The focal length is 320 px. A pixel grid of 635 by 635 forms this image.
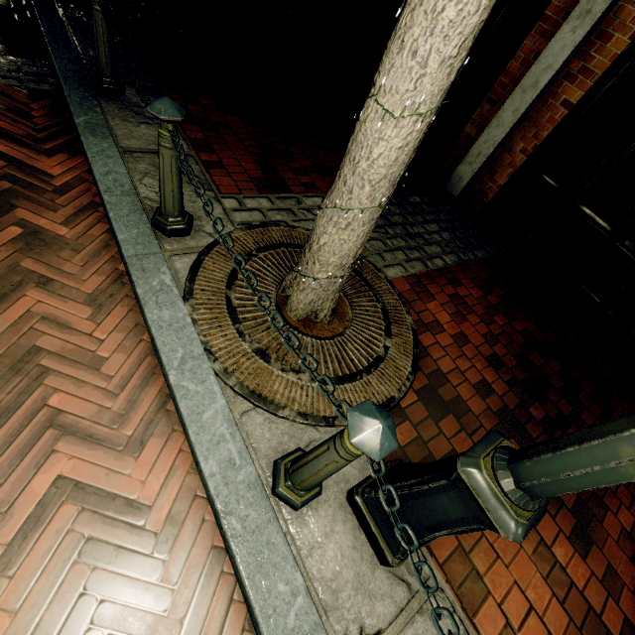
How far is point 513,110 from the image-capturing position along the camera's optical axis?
13.5ft

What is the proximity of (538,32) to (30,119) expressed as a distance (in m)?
5.58

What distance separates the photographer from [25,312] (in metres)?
1.82

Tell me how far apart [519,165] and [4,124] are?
5.62 m

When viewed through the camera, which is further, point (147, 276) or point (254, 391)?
point (147, 276)

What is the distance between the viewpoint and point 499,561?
1860mm

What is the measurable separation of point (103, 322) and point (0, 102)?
248 cm

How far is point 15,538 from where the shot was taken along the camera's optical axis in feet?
4.27

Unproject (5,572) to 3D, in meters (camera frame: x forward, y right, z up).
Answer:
(1.24, -1.22, -1.00)

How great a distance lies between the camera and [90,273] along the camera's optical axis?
6.91ft

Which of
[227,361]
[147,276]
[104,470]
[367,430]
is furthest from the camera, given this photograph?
[147,276]

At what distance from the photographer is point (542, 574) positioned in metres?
1.92

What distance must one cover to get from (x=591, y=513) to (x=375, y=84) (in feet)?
10.4

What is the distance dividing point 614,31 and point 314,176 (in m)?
3.51

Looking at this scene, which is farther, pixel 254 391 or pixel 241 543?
pixel 254 391

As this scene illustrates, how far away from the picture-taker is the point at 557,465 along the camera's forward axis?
944 mm

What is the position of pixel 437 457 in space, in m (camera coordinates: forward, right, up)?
(2.11, 0.79, -0.93)

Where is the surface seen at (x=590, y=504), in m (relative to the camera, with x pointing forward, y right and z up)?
(2.37, 2.04, -1.40)

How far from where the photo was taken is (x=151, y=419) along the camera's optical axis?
174 centimetres

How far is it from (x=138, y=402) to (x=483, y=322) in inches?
122

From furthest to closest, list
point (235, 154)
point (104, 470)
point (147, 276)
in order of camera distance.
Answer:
point (235, 154), point (147, 276), point (104, 470)

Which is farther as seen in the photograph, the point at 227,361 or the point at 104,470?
the point at 227,361

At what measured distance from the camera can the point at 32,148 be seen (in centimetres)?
256
